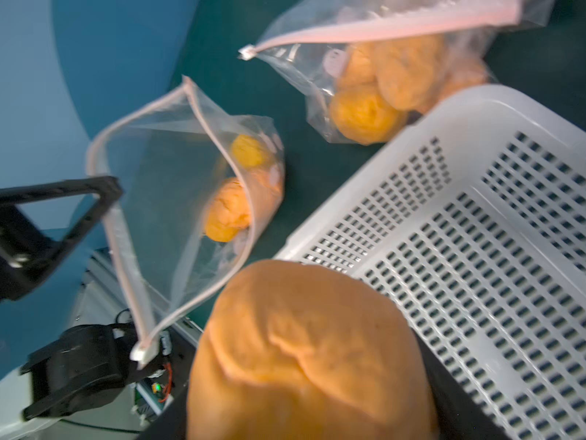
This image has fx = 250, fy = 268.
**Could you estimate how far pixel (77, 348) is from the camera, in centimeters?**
Maybe 33.7 centimeters.

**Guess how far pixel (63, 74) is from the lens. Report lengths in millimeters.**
Roughly 491 millimeters.

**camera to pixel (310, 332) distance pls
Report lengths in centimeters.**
6.6 centimeters, roughly.

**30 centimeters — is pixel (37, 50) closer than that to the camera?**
No

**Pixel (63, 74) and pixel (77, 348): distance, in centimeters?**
~46.0 centimeters

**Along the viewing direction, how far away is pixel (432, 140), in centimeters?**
Roughly 19.3 centimeters.

